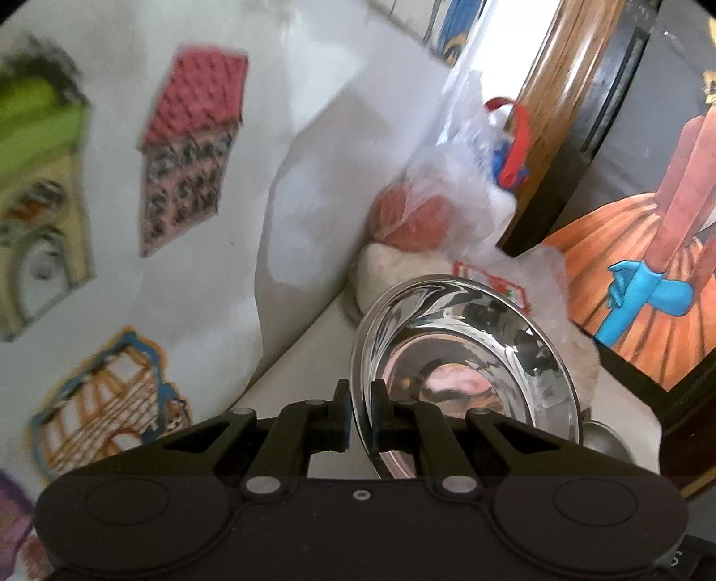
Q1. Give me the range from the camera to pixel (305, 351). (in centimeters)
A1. 26.7 centimetres

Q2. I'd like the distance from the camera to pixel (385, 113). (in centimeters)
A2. 20.6 centimetres

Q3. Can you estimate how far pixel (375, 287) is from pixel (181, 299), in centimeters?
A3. 18.6 centimetres

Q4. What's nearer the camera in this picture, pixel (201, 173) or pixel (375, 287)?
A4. Pixel (201, 173)

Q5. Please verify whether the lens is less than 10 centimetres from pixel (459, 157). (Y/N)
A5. N

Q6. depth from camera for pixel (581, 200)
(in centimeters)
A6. 53.9 centimetres

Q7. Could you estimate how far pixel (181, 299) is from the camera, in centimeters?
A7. 12.4 centimetres

